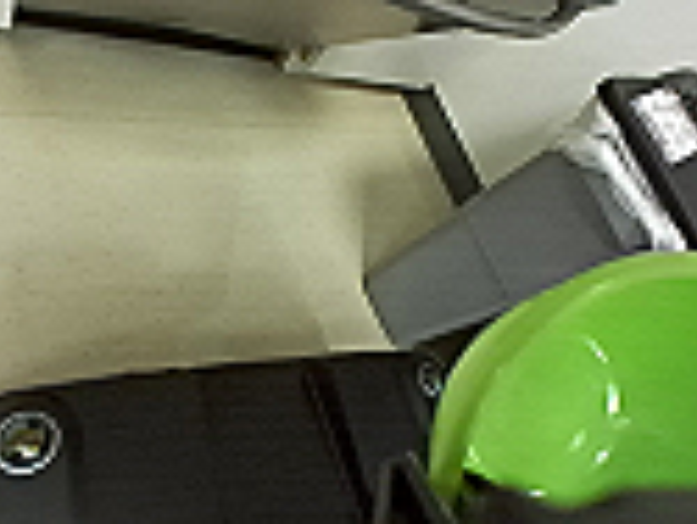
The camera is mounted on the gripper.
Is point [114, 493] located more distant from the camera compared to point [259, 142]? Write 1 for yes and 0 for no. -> 0
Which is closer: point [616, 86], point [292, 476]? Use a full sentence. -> In the comparison between point [616, 86] and point [292, 476], the closer to the camera is point [292, 476].
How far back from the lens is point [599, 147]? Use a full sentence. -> The distance between the camera and point [599, 147] comes out to 72.8 cm.
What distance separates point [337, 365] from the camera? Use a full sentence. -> Point [337, 365] sits 71.6 cm from the camera.
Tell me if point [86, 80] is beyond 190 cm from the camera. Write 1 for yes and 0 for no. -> 0
